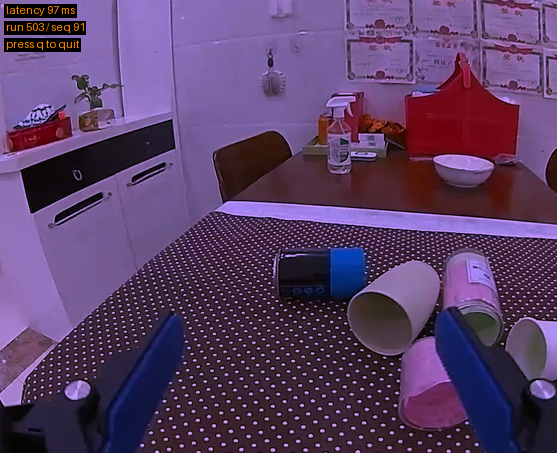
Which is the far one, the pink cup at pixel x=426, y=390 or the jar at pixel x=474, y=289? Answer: The jar is the farther one.
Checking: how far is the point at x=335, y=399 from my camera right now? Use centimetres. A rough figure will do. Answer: That's 32 cm.
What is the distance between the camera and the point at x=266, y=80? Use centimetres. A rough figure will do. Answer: The point at x=266, y=80 sits about 151 cm away.
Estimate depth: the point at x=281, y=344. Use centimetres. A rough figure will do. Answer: 40 cm from the camera.
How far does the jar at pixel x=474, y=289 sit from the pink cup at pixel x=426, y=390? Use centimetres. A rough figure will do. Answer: 14 cm
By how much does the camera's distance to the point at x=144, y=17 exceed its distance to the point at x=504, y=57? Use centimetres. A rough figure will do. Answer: My estimate is 42 cm.
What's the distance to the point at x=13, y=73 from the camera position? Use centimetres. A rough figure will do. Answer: 111 cm, roughly.
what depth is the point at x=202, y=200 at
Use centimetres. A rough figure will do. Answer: Somewhere near 186 cm.
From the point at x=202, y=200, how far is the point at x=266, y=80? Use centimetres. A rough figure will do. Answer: About 70 cm.
